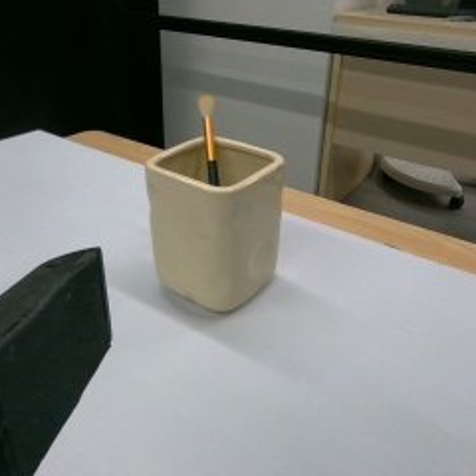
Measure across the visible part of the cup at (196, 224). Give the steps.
Physical span ≈ 9.2 cm
Edge pixels: (151, 224), (278, 224)
Span in pixels = 278 − 151 = 127 px
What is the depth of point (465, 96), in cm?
123.5
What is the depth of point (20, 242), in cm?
39.7
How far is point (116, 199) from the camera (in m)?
0.479
